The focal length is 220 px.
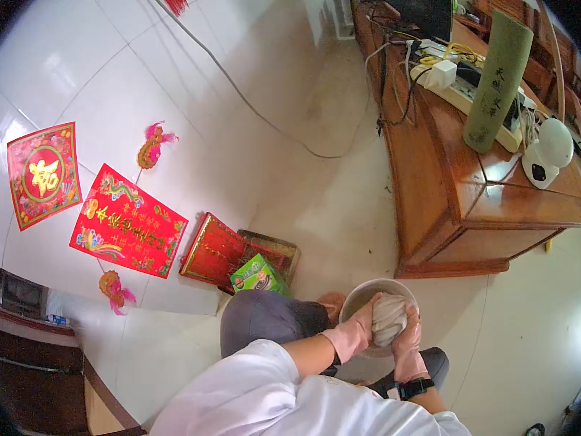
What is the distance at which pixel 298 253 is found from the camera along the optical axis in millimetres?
776

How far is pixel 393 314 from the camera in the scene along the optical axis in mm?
399

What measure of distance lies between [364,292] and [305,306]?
15.8cm

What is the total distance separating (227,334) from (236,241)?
467 mm

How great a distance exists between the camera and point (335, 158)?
0.88m

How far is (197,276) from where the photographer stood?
64.1 cm

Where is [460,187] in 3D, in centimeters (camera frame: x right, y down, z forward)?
(23.5, -4.5, 24.0)

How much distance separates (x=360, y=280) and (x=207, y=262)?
0.53m

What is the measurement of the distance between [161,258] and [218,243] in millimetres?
218

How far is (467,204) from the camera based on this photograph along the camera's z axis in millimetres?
228

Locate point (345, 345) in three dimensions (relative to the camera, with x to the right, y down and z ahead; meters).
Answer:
(0.107, 0.243, 0.368)

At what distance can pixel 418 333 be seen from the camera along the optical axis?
0.38 meters

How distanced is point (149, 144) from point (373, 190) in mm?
793

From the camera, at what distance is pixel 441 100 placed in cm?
31.0

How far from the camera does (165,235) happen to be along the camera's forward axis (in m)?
0.52

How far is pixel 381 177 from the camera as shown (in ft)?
2.85

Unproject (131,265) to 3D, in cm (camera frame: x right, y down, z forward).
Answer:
(-38.3, 11.0, 42.5)
